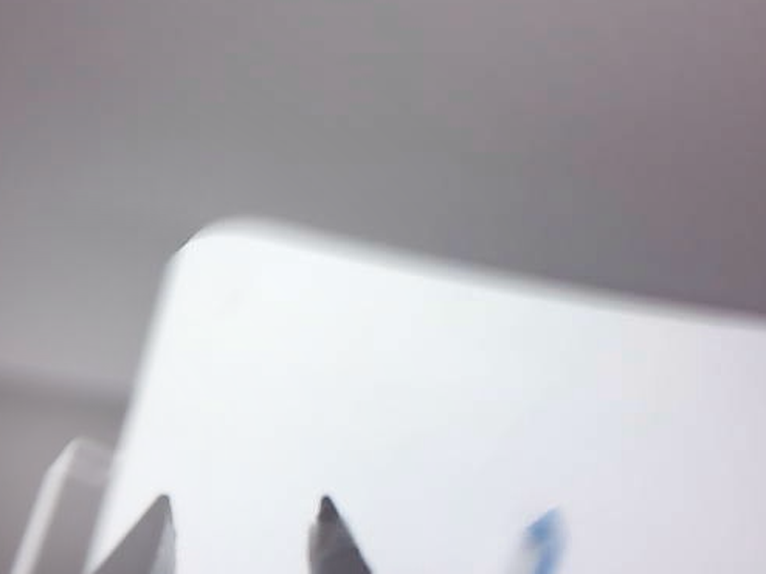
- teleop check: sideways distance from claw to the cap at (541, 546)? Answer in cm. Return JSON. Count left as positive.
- {"left_cm": -11.2}
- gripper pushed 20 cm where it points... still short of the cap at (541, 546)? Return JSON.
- {"result": false}
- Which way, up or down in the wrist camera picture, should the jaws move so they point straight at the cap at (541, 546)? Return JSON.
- {"result": "down"}
